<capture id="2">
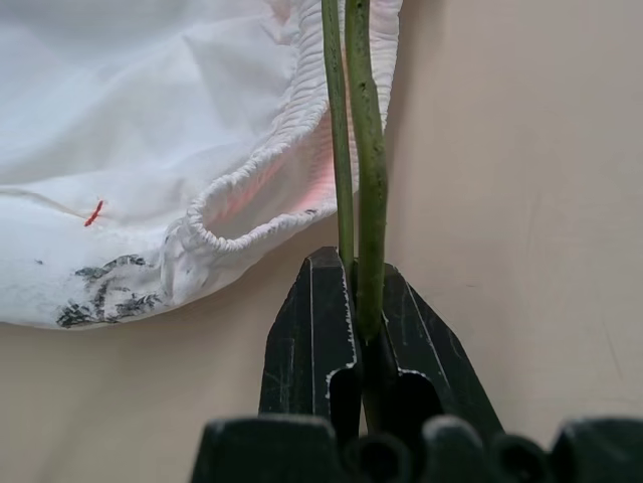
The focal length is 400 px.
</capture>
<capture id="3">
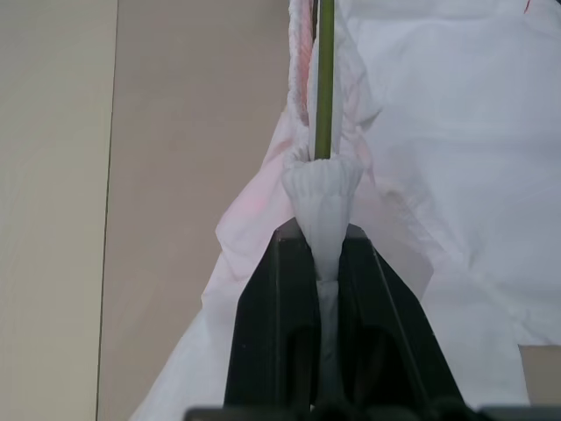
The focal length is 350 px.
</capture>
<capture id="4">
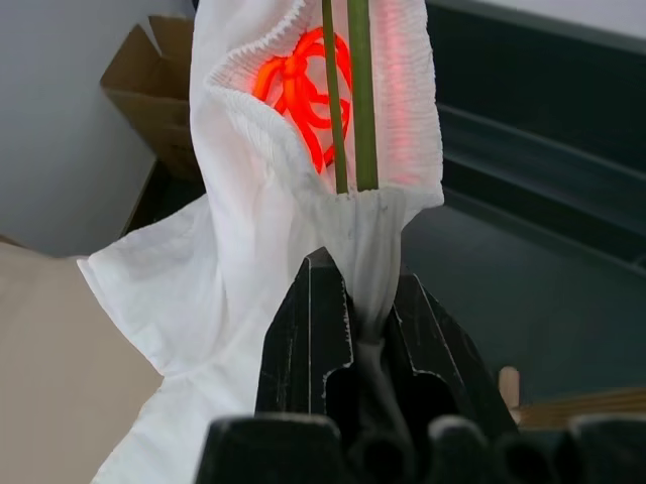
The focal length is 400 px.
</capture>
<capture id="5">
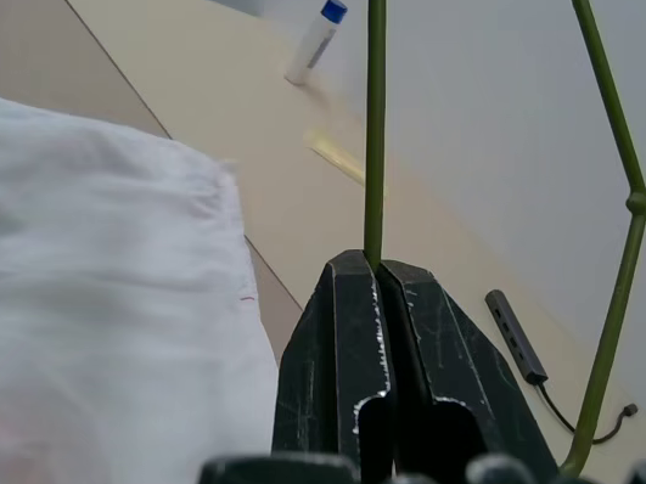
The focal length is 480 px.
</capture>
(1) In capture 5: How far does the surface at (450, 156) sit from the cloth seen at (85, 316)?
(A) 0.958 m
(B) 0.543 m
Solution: (B)
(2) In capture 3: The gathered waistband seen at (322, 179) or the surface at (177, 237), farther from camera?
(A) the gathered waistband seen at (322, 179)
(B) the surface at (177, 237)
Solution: (B)
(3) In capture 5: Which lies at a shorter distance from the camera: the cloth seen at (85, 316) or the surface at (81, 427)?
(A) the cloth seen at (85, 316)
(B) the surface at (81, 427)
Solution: (B)
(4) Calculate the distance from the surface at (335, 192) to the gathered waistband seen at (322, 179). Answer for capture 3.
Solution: 0.004 m
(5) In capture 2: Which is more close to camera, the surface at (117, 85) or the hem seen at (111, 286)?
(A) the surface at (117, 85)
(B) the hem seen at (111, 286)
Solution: (B)
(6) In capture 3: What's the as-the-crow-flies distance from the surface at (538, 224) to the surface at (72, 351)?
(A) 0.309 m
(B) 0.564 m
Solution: (A)
